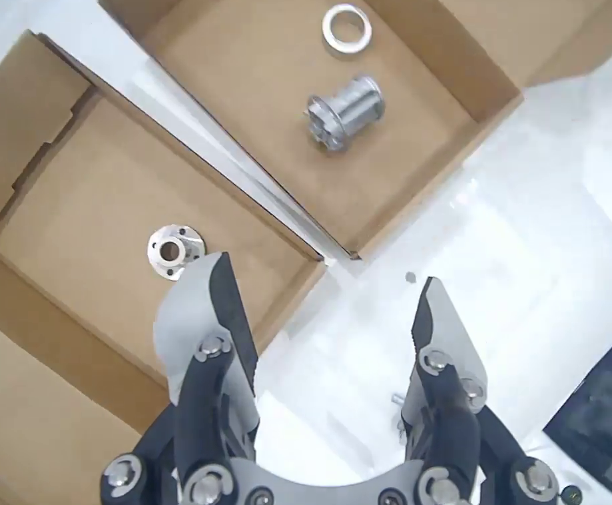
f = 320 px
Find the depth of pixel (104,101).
The camera sees pixel (104,101) at a depth of 12.8 inches.
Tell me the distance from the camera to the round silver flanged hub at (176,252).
The photo places the round silver flanged hub at (176,252) at a depth of 12.7 inches.
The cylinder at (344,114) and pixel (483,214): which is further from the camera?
Of the pair the cylinder at (344,114) and pixel (483,214), the one farther out is pixel (483,214).
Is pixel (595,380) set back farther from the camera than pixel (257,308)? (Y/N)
Y
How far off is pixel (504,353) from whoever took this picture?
In camera coordinates, pixel (504,353) has a depth of 13.3 inches.
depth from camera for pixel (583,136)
Measured from the camera, pixel (583,136) is 13.6 inches away.
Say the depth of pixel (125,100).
The distance from the camera to pixel (125,100) is 11.2 inches.
